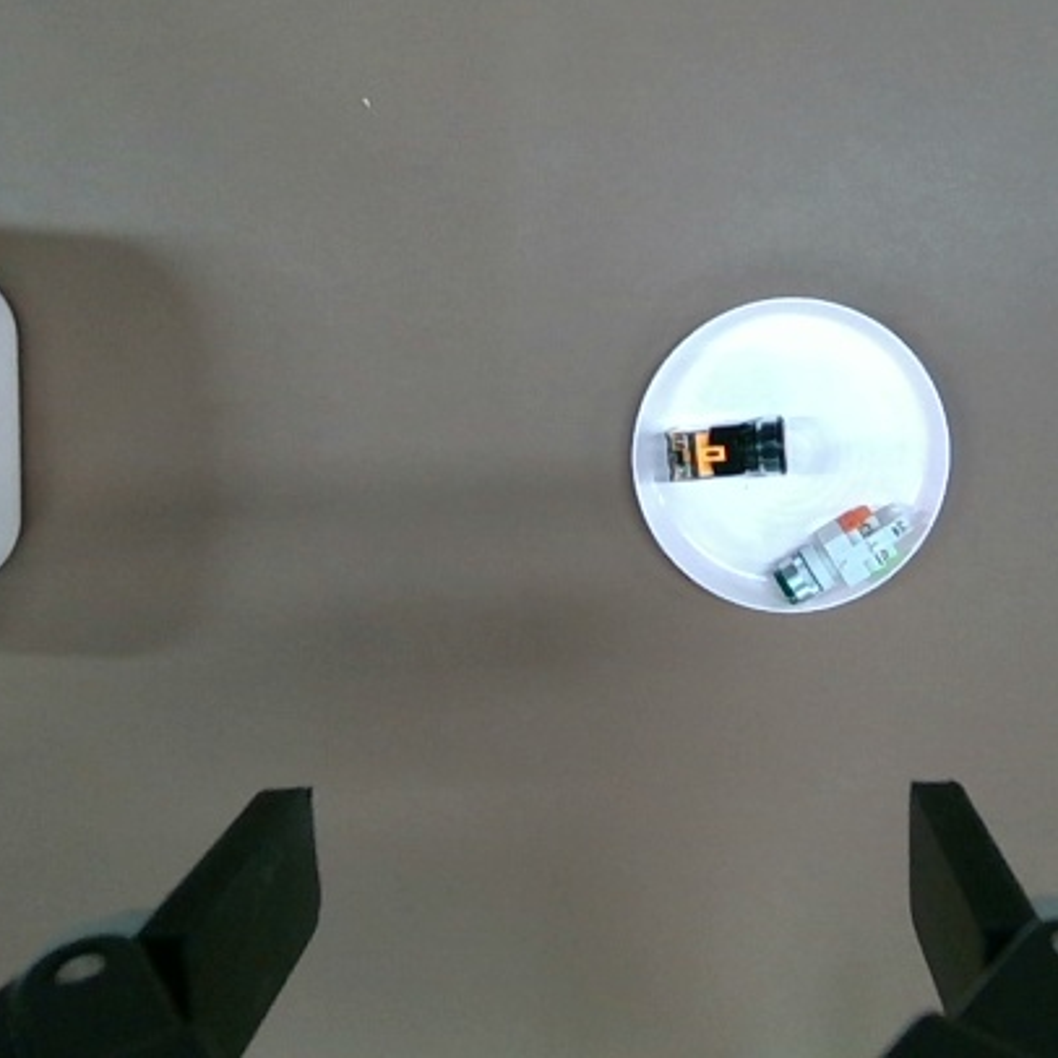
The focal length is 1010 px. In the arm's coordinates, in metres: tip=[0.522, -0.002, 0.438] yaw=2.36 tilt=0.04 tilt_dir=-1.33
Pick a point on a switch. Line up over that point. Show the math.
Switch: pixel (717, 454)
Spot straight below the gripper: (677, 474)
Error right in the image ≈ 0.023 m
Error up in the image ≈ 0.011 m
Image right, in the arm's axes = (cos(yaw), sin(yaw)) = (cos(2.36), sin(2.36)) = (-0.710, 0.704)
Image up, in the arm's axes = (-sin(yaw), cos(yaw)) = (-0.704, -0.710)
Move = error right * image right + error up * image up = 0.023 * (-0.710, 0.704) + 0.011 * (-0.704, -0.710) = (-0.024, 0.008) m
New position = tip + move = (0.522, -0.002) + (-0.024, 0.008) = (0.498, 0.006) m
Distance to move = sqrt((-0.024)^2 + 0.008^2) = 0.025 m
Lined up to begin with (within 0.02 m)? 0.025 >= 0.02, so no
